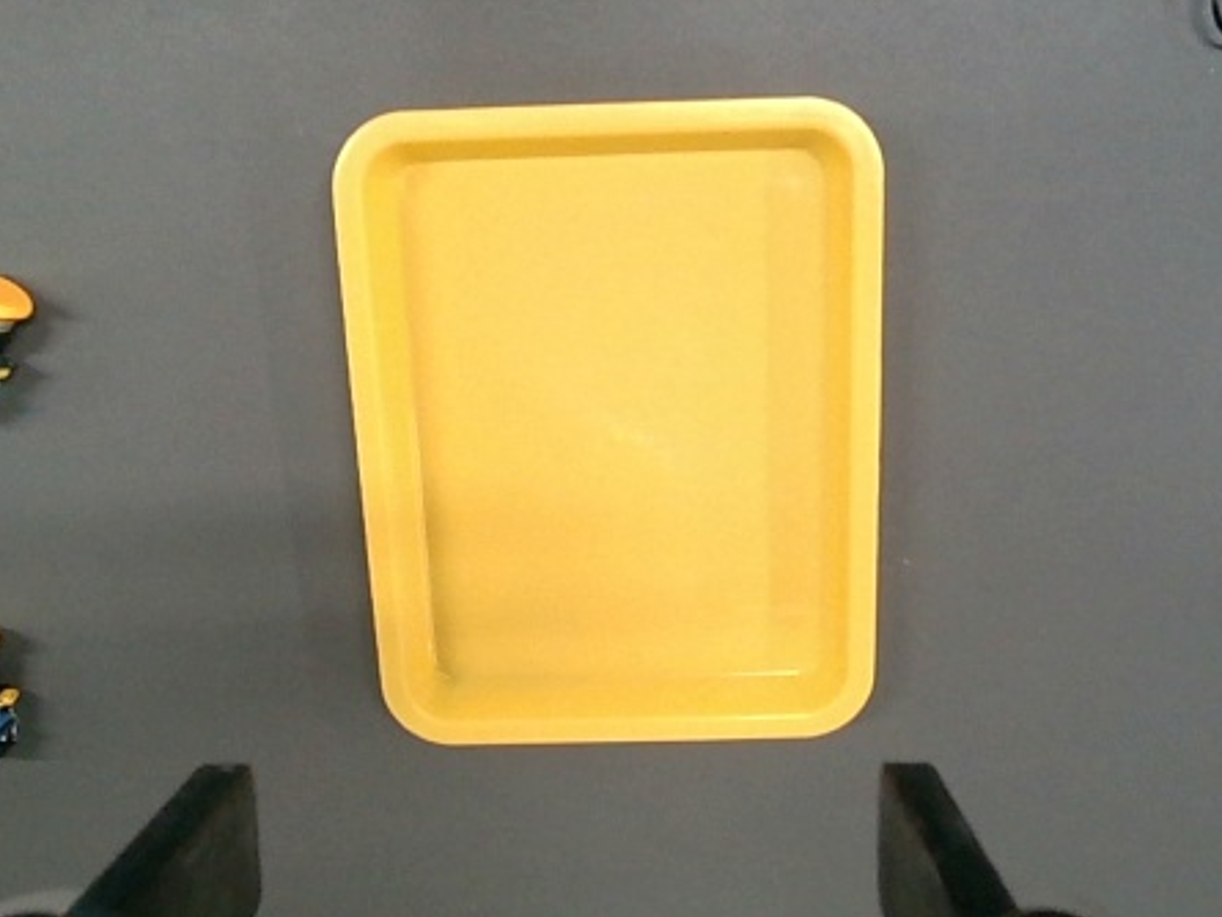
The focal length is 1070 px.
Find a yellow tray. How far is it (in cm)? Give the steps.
Location: (613, 306)
Endpoints: (606, 106), (622, 740)
Size in pixels = √((622 - 606)² + (740 - 106)²) = 634 px
Real size ≈ 33.3 cm
Depth = focal length · real size / size in pixels = 1070 · 33.3 / 634 = 56.2 cm
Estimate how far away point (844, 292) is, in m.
0.528
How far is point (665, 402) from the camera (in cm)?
56.2
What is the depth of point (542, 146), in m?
0.525
